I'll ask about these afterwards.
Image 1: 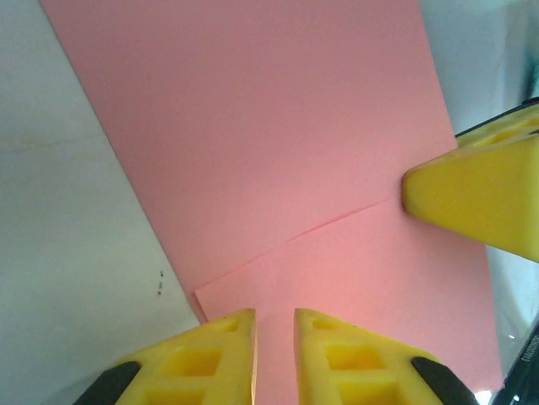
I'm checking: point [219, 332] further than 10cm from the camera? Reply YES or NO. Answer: NO
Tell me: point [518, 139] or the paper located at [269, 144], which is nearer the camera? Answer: point [518, 139]
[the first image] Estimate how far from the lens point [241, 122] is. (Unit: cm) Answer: about 10.5cm
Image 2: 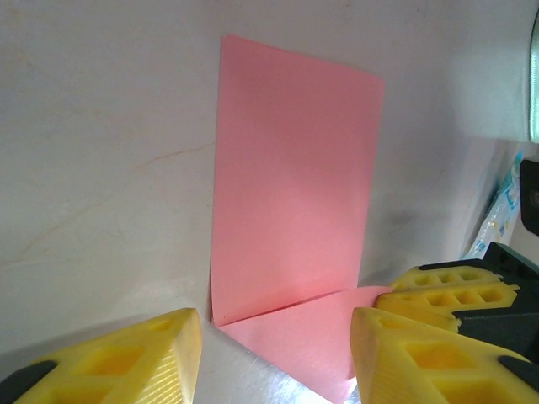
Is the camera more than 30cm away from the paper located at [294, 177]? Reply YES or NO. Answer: NO
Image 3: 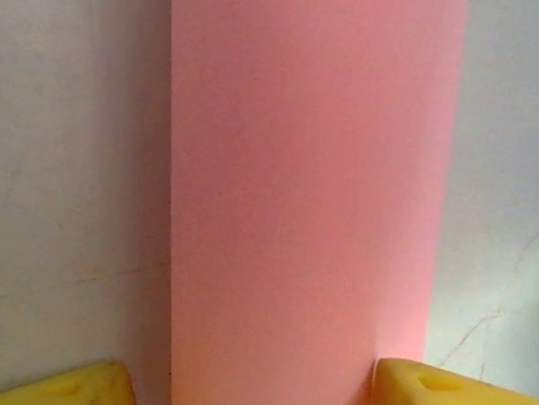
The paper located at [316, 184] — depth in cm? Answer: about 10.6cm
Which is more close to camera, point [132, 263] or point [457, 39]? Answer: point [132, 263]
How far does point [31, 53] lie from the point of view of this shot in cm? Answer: about 7.2cm
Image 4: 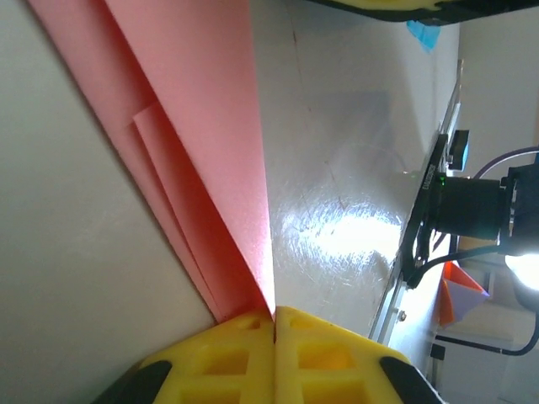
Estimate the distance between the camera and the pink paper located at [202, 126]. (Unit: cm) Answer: about 7.1cm
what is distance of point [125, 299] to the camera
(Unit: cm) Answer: about 6.2cm
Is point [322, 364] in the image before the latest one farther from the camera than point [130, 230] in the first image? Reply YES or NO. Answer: YES
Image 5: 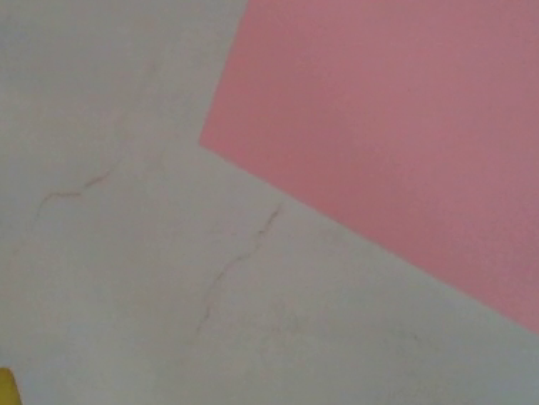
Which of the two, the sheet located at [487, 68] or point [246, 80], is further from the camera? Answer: point [246, 80]
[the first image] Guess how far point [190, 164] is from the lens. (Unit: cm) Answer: about 9.7cm
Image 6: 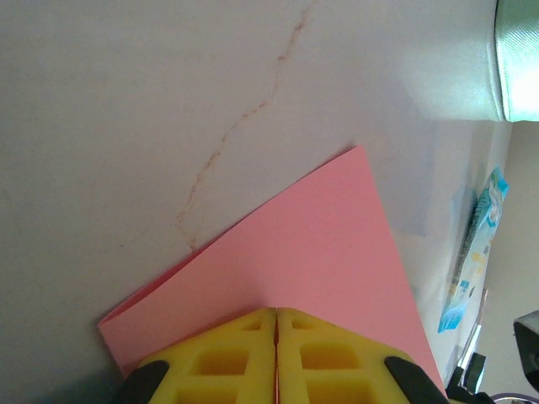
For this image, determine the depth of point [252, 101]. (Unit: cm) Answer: about 7.7cm
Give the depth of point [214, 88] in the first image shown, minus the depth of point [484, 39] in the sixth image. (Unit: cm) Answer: -15.0cm
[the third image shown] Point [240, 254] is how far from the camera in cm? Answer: about 9.7cm
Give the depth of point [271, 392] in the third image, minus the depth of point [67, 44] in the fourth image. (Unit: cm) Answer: 5.7cm
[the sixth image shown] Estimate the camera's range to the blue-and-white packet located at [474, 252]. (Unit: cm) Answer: about 32.3cm
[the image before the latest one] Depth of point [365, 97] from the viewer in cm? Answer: about 22.4cm
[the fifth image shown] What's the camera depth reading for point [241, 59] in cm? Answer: about 26.6cm
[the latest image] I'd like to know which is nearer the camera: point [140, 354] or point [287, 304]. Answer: point [140, 354]
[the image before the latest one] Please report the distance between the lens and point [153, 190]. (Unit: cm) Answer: about 30.2cm
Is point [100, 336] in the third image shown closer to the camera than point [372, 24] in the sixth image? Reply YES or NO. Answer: YES
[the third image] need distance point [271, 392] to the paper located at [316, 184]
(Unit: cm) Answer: about 4.4cm
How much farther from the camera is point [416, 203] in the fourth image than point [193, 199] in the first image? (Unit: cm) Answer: 21.9cm
